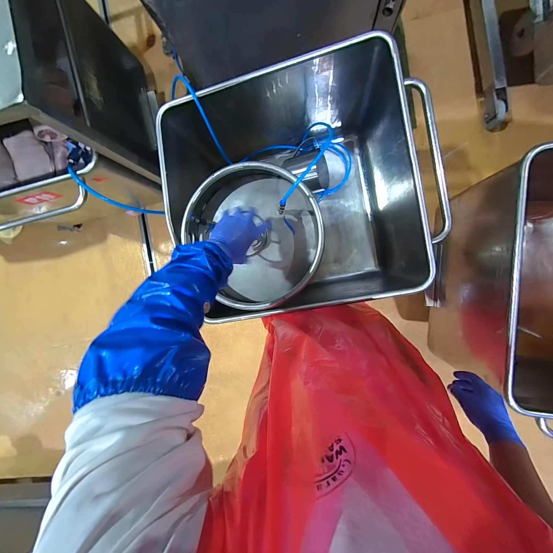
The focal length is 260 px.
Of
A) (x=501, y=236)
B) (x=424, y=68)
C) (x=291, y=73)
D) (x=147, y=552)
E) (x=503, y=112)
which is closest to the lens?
(x=147, y=552)

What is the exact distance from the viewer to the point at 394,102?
26.35 inches

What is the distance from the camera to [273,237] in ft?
2.379

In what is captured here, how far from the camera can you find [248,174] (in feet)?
2.465

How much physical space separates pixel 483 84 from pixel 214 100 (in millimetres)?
1189

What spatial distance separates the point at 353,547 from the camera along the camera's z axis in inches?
6.16

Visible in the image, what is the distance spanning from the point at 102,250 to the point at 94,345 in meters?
1.484

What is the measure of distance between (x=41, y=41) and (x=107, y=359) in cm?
130.8

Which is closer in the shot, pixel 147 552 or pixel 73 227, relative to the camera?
pixel 147 552

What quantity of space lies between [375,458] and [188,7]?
111.4 centimetres

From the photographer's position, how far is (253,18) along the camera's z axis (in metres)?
0.828

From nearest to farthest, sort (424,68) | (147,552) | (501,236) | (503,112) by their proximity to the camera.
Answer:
(147,552) < (501,236) < (503,112) < (424,68)

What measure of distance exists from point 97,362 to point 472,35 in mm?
1807

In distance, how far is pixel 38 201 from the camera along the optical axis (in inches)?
35.04

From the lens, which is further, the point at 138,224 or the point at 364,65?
the point at 138,224

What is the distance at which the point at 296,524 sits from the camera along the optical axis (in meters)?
0.170

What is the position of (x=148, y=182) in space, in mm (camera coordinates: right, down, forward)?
(-484, -356, 974)

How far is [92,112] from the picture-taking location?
31.84 inches

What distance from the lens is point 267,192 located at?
710 mm

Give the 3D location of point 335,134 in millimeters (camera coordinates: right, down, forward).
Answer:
(256, -618, 1121)

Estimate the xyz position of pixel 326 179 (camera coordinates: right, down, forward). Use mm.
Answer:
(211, -412, 1089)

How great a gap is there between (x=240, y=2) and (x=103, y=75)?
2.028 ft

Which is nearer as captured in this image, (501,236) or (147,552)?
(147,552)
